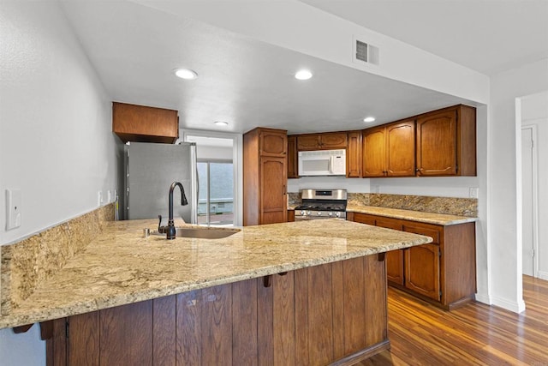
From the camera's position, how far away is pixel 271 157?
3.78m

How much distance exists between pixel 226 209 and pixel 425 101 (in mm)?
5418

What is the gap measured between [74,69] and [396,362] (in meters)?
2.65

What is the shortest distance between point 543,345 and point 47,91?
346 centimetres

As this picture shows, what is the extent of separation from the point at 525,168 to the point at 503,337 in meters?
2.44

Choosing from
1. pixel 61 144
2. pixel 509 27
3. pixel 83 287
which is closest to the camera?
pixel 83 287

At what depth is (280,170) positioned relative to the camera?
3859mm

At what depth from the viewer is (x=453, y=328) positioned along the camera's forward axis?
2.22m

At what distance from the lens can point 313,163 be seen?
4.07 metres

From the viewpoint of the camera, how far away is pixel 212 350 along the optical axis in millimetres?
1295

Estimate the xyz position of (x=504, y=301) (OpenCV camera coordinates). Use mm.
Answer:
(2268, 1162, 2549)

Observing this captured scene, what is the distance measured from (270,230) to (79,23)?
5.22ft

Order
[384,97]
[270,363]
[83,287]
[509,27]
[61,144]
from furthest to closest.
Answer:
[384,97] → [509,27] → [270,363] → [61,144] → [83,287]

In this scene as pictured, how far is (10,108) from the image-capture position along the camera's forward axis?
768 mm

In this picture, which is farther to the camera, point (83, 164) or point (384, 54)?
point (384, 54)

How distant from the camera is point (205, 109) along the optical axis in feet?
9.16

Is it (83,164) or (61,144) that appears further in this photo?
(83,164)

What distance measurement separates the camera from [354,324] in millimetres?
1738

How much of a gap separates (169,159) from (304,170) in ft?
6.82

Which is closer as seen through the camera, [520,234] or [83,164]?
[83,164]

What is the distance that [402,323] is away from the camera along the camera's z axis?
7.54ft

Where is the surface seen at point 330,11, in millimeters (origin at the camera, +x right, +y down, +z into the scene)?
(342, -1030, 1560)

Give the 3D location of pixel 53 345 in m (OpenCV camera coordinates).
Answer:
(-0.88, 0.65, 1.04)
